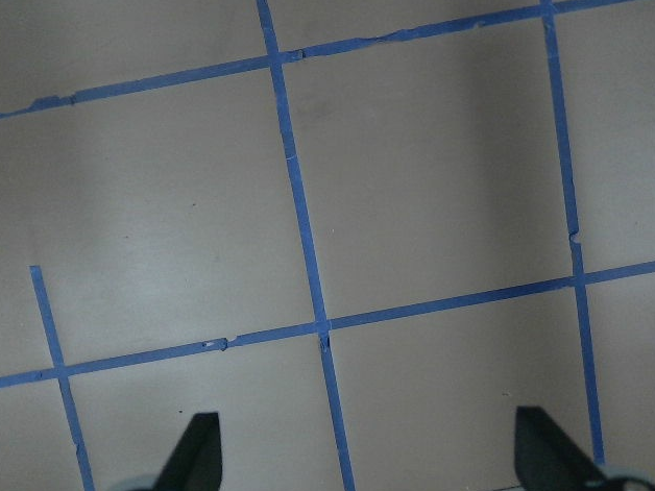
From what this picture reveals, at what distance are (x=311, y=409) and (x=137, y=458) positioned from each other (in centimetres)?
17.4

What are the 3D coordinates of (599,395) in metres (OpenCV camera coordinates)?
(0.258, 0.142, 0.458)

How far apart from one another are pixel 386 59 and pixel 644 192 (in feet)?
0.853

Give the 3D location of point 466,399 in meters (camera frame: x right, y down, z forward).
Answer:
(0.132, 0.146, 0.458)

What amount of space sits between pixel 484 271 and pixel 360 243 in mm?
117

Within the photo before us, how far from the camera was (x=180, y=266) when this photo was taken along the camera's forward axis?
44.1cm

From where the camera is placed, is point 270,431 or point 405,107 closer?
point 405,107

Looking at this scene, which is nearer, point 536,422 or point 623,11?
point 536,422

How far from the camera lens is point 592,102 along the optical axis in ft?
1.394

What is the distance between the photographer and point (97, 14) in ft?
1.363

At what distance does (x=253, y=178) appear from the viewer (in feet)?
1.418

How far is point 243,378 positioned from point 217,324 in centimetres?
5.7

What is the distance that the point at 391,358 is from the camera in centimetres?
45.3

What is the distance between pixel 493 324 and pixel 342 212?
0.175 meters

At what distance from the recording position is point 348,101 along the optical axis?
424mm

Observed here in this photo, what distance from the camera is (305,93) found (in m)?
0.424

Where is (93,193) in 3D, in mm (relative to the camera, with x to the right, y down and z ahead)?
(-209, -47, 433)

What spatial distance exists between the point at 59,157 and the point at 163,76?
117mm

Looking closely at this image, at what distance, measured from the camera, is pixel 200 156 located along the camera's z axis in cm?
43.0

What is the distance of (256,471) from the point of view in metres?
0.466

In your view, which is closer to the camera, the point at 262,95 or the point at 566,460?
the point at 566,460
